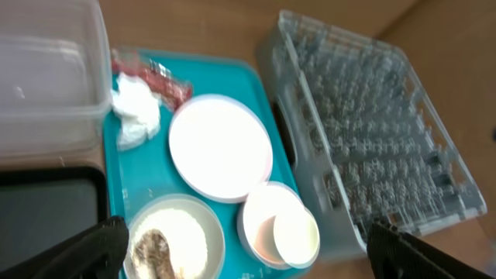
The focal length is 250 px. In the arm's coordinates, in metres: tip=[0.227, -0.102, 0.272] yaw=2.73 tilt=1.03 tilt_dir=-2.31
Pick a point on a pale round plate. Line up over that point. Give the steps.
Pale round plate: pixel (219, 142)
Spot straight below the gripper: (141, 258)
Offset right in the image ≈ 0.094 m
Offset up in the image ≈ 0.188 m
Image right, in the arm's axes = (cos(yaw), sin(yaw)) = (cos(2.73), sin(2.73)) = (-0.916, 0.400)
Image up, in the arm's axes = (-sin(yaw), cos(yaw)) = (-0.400, -0.916)
Move = offset right * image right + offset up * image up = 0.094 * (-0.916, 0.400) + 0.188 * (-0.400, -0.916) = (-0.161, -0.135) m
New position = tip + move = (0.227, -0.102) + (-0.161, -0.135) = (0.066, -0.237) m
Length of the move = sqrt((-0.161)^2 + (-0.135)^2) = 0.210 m
Lined up before the move (within 0.02 m)? 0.210 >= 0.02, so no
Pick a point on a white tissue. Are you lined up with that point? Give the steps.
White tissue: pixel (135, 101)
Spot straight below the gripper: (141, 258)
Offset right in the image ≈ -0.051 m
Offset up in the image ≈ 0.202 m
Image right, in the arm's axes = (cos(yaw), sin(yaw)) = (cos(2.73), sin(2.73)) = (-0.916, 0.400)
Image up, in the arm's axes = (-sin(yaw), cos(yaw)) = (-0.400, -0.916)
Move = offset right * image right + offset up * image up = -0.051 * (-0.916, 0.400) + 0.202 * (-0.400, -0.916) = (-0.034, -0.205) m
New position = tip + move = (0.227, -0.102) + (-0.034, -0.205) = (0.193, -0.307) m
Length of the move = sqrt((-0.034)^2 + (-0.205)^2) = 0.208 m
Lined up (within 0.02 m)? 0.208 >= 0.02, so no
